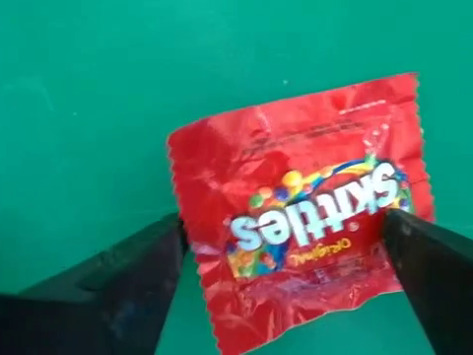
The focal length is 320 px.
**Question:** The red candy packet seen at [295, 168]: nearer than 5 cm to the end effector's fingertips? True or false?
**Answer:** True

